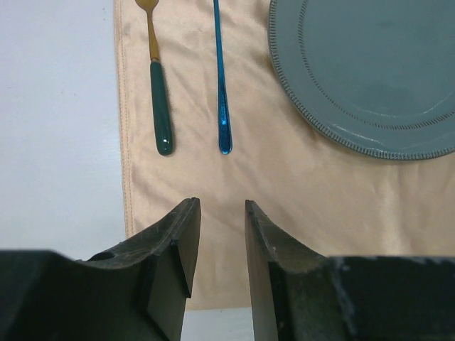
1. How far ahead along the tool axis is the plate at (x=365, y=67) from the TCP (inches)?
5.6 in more.
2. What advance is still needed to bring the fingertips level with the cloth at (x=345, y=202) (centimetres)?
That'd be 5.2 cm.
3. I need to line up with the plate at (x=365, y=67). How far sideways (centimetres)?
Estimate: 12.0 cm right.
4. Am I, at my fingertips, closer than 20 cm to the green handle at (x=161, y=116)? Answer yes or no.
Yes
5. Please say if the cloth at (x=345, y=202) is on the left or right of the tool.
My answer: right.
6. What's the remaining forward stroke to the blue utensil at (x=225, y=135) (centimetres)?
9.6 cm or so.
